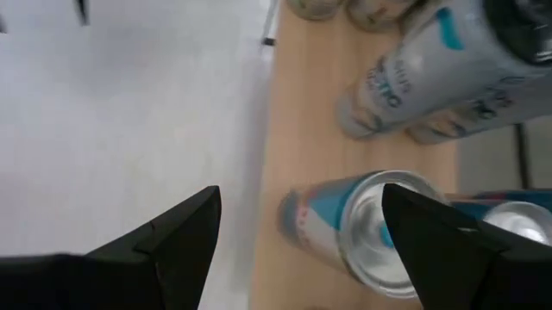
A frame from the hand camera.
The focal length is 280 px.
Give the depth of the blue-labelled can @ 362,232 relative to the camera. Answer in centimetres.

Approximately 11.9 cm.

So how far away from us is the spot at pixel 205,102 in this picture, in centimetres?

Looks like 40.1 cm.

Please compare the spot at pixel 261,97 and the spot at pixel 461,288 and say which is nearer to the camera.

It's the spot at pixel 461,288.

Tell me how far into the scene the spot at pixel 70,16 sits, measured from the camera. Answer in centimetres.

I'd say 38.9 cm.

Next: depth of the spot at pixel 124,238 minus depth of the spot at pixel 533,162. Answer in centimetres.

Just about -139.8 cm.

